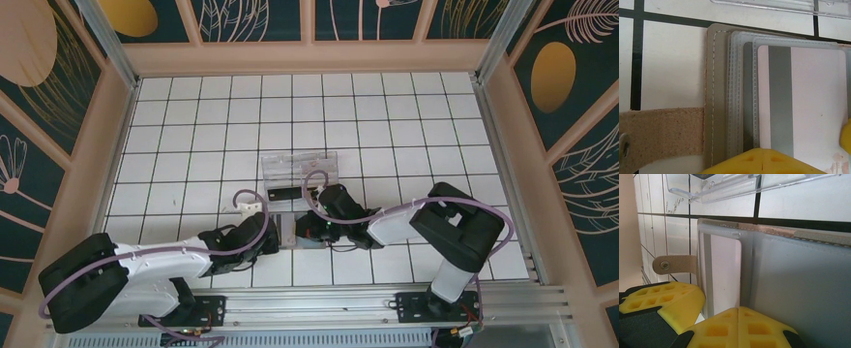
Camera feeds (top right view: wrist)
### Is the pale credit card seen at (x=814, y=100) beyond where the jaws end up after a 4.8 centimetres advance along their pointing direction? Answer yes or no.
no

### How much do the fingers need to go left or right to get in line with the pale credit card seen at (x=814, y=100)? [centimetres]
right by 2.9

